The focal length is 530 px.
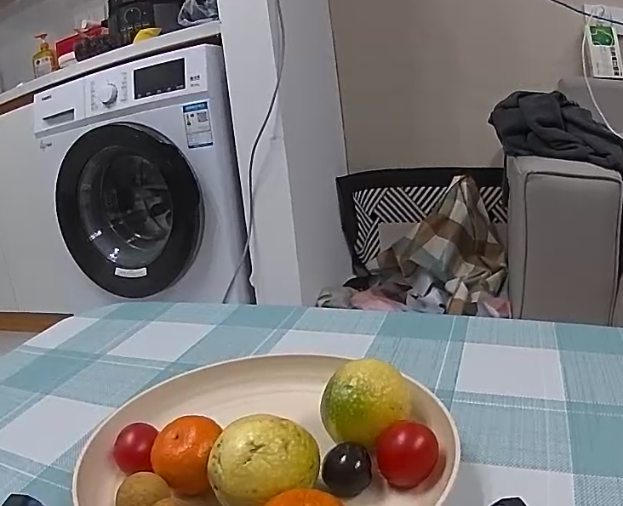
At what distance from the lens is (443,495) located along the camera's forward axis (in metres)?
0.196

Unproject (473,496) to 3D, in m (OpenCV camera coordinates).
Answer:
(0.083, 0.116, 0.230)

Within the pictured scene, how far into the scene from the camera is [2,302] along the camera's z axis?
1785mm

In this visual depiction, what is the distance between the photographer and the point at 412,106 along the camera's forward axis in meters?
1.593

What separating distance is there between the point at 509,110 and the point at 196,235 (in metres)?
0.778

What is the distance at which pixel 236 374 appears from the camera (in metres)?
0.335

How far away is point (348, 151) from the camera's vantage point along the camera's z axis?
5.591ft

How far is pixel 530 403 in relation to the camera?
30.5cm

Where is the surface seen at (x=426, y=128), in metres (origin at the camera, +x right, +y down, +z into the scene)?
(0.362, -0.400, 1.597)

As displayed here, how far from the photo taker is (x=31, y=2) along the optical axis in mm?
1923

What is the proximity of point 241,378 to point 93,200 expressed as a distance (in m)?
1.232

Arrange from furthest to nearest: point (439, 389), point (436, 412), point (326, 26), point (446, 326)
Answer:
point (326, 26) → point (446, 326) → point (439, 389) → point (436, 412)

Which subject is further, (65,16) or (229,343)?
(65,16)

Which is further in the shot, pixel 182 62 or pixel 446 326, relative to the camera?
pixel 182 62

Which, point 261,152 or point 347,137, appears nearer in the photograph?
point 261,152

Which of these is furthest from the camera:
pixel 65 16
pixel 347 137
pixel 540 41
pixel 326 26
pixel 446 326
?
pixel 65 16

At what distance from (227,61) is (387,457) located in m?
1.126

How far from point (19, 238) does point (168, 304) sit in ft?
4.586

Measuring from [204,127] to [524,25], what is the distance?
0.997 metres

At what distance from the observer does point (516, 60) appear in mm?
1434

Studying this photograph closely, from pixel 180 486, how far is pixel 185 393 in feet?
0.317

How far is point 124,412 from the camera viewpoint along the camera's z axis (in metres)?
0.288

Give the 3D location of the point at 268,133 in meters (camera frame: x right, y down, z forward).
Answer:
(-0.096, -0.284, 1.212)
